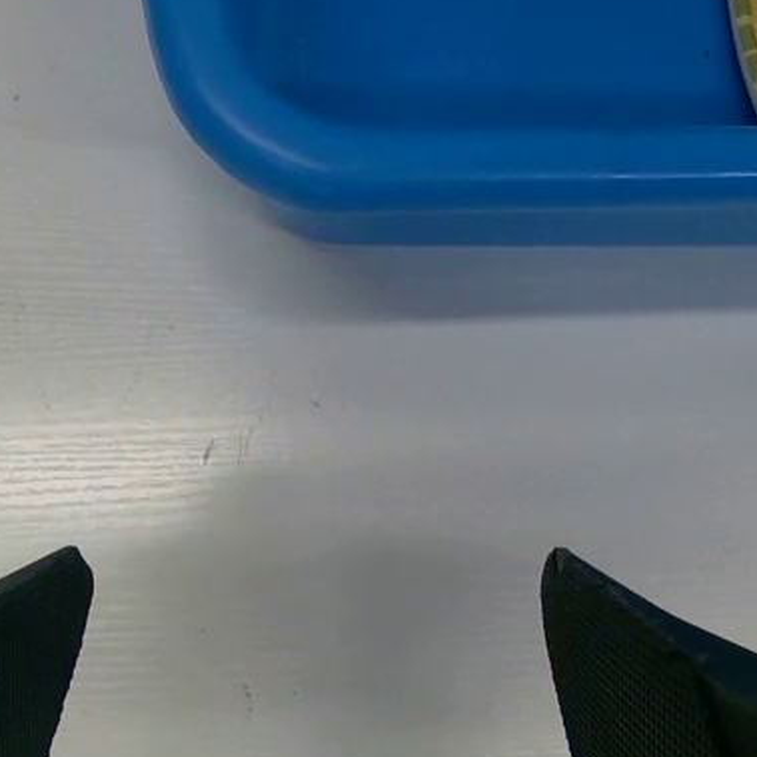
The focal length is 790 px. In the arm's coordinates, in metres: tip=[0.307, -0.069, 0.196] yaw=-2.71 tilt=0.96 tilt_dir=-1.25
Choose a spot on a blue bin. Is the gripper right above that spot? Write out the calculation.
Blue bin: pixel (624, 74)
Where the gripper would land: (259, 543)
Gap right in the image ≈ 0.160 m
Gap up in the image ≈ 0.215 m
Image right, in the arm's axes = (cos(yaw), sin(yaw)) = (cos(-2.71), sin(-2.71)) = (-0.908, -0.418)
Image up, in the arm's axes = (-sin(yaw), cos(yaw)) = (0.418, -0.908)
Move = gap right · image right + gap up · image up = 0.160 · (-0.908, -0.418) + 0.215 · (0.418, -0.908) = (-0.055, -0.262) m
New position = tip + move = (0.307, -0.069) + (-0.055, -0.262) = (0.252, -0.331) m
Length of the move = √((-0.055)² + (-0.262)²) = 0.268 m
Lined up (within 0.02 m)? 0.268 ≥ 0.02, so no
